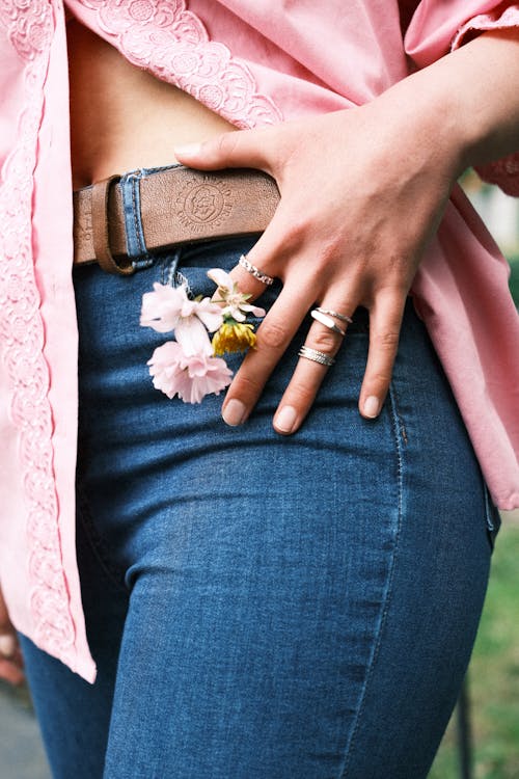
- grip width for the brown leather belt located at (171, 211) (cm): 4
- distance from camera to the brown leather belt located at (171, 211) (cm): 63
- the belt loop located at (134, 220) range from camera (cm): 64
